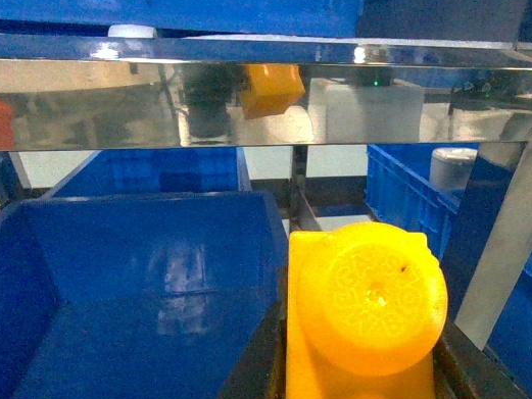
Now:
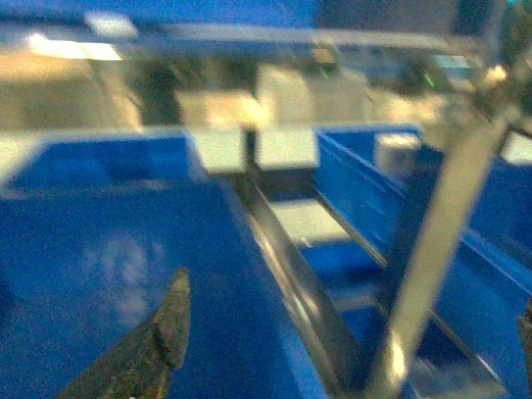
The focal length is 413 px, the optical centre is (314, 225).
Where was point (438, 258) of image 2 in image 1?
[495, 298]
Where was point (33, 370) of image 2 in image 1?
[72, 374]
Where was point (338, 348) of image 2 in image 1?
hidden
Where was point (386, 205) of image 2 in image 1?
[439, 224]
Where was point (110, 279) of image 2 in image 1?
[153, 285]
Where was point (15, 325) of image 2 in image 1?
[61, 326]
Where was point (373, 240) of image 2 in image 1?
hidden
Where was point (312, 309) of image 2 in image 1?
hidden
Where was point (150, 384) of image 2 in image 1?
on the gripper
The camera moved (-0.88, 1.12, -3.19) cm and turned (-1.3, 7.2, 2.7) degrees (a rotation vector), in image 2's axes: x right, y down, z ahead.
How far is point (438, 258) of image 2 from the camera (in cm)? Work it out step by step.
Same point in image 1: (495, 298)
Lens distortion: small
With the camera's turn undone = (495, 298) rotated by (1.3, -7.2, -2.7) degrees = (438, 278)
Disparity in y = 278 − 258 = 20 px
Pixels from centre = 278 − 225 = 53 px
Depth = (focal length × move down − pixels from centre × move ahead) ÷ disparity = (413 × 1.12 − 53 × (-3.19)) ÷ 20 = (462.56 − (-169.07)) ÷ 20 = 631.63 ÷ 20 = 31.6 cm
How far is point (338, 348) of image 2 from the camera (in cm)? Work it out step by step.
Same point in image 1: hidden, so can't triangulate
Estimated depth ≈ 57.3 cm
